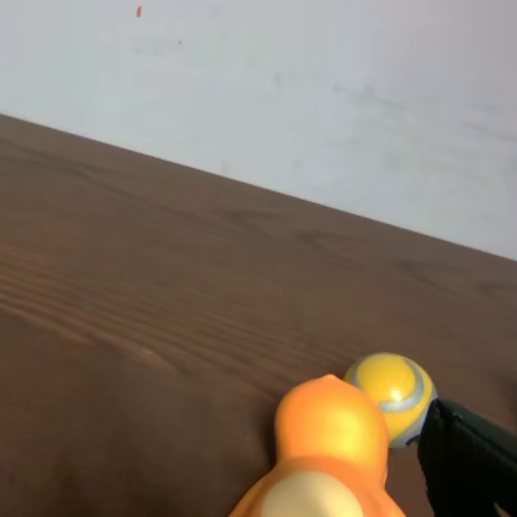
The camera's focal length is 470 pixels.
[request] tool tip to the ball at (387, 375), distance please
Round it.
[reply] ~23 cm
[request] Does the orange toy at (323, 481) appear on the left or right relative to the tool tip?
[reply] right
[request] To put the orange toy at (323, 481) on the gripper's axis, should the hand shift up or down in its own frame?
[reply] down
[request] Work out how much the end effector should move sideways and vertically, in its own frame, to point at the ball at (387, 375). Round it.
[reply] right 12 cm and down 12 cm
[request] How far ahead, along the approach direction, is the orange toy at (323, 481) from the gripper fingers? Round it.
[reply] ~7 cm
